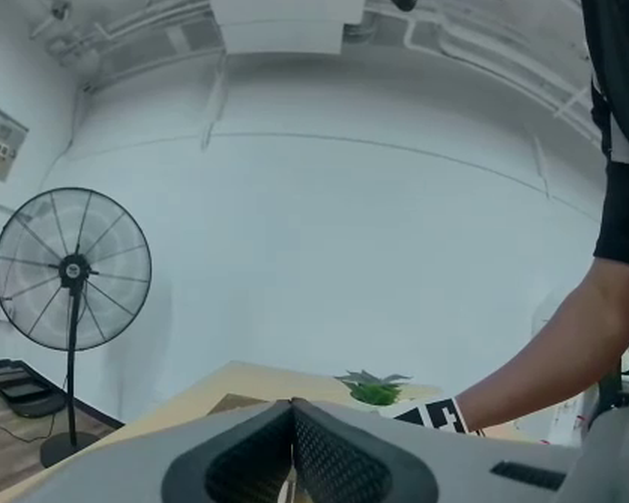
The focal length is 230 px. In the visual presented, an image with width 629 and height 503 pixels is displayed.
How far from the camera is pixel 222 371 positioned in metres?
0.768

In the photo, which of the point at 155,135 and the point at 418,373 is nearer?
the point at 418,373

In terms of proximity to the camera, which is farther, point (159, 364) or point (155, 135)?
point (155, 135)

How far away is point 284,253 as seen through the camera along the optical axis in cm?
122.4

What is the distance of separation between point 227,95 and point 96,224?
1.377 m

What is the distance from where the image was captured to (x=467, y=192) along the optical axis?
1.379m

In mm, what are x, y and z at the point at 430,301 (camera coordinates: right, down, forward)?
(640, 255, 1183)

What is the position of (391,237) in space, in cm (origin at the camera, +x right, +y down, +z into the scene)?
(42.6, -8.0, 126.8)

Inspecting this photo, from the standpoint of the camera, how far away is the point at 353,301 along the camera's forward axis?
1.168 m

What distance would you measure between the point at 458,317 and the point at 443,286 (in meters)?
0.200

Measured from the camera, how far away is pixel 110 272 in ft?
2.806

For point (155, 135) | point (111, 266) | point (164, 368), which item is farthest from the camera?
point (155, 135)

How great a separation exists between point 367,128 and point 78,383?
2730 mm

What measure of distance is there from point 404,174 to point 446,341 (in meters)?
1.003

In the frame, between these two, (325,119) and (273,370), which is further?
(325,119)

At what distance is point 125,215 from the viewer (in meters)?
0.890

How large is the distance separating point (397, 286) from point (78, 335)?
1.675 m

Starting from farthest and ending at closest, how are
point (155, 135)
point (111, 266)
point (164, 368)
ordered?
point (155, 135) > point (164, 368) > point (111, 266)

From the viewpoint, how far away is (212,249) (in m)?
1.217

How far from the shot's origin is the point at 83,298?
0.763m

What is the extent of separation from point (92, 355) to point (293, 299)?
1459 mm

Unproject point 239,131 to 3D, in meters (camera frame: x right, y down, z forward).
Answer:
(-0.489, -0.843, 1.452)

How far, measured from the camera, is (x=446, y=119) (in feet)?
5.097
